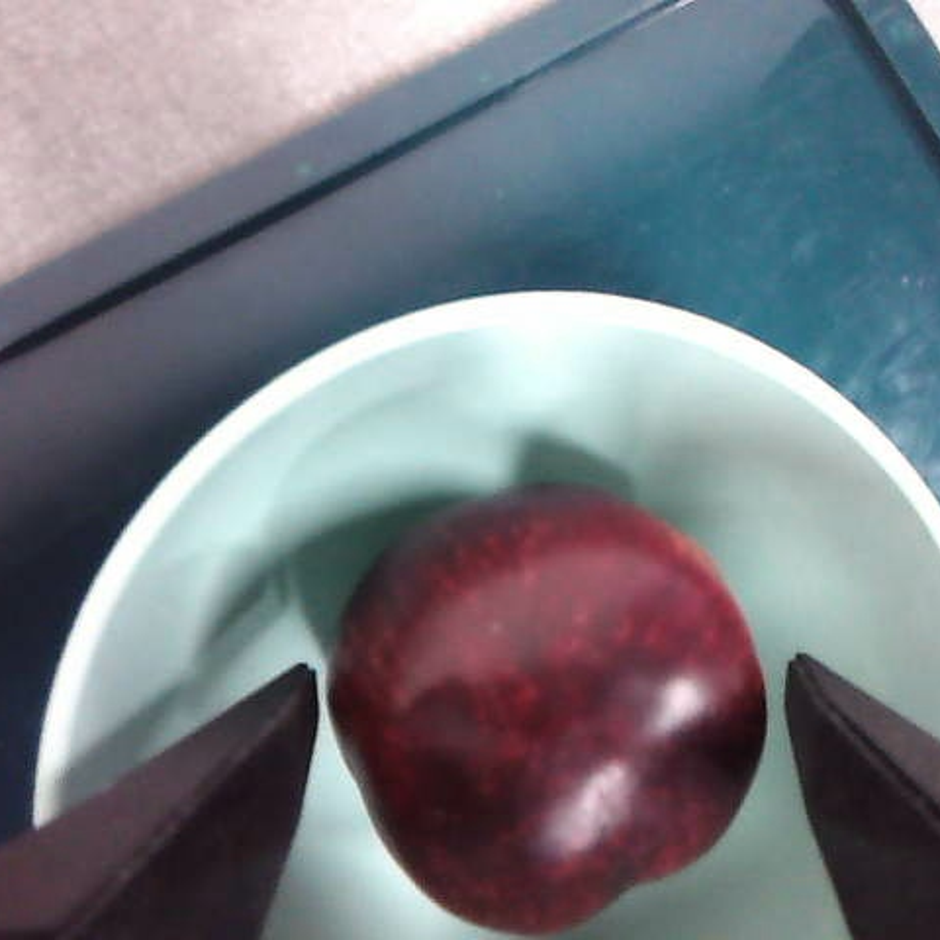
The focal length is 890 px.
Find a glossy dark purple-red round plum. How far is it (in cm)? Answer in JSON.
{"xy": [551, 707], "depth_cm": 10.5}
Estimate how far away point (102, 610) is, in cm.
10.3
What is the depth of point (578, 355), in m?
0.131
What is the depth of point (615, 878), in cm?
10.7
